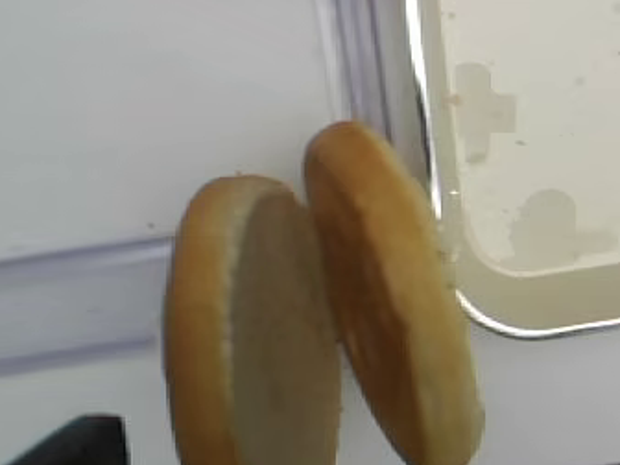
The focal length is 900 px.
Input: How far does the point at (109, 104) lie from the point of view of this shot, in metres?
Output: 0.260 metres.
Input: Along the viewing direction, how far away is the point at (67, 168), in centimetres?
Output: 26.5 centimetres.
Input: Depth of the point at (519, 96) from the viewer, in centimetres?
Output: 25.4 centimetres.
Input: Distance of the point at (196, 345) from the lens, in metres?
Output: 0.181 metres.
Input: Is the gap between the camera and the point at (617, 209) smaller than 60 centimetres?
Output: Yes.
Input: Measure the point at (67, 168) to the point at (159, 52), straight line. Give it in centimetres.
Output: 4.2 centimetres.
